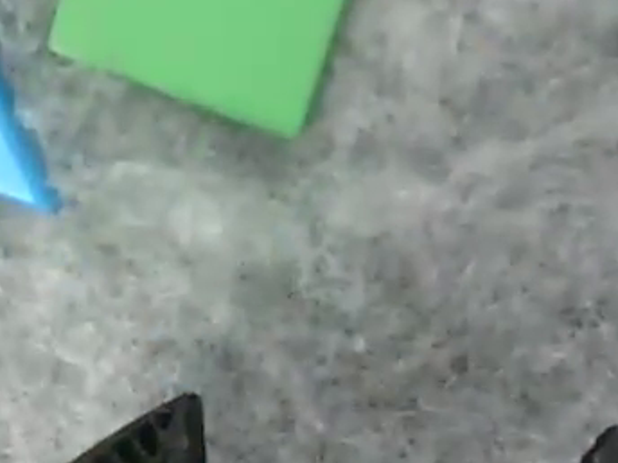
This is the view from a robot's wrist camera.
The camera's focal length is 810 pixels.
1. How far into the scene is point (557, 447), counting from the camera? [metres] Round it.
It's about 0.13 m away.
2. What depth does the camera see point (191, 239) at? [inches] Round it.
I'd estimate 5 in.
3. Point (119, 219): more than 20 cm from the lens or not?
no
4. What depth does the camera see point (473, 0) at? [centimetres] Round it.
Point (473, 0) sits about 12 cm away.
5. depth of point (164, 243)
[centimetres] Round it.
Close to 12 cm.
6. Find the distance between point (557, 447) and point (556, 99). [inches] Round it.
Roughly 2 in.
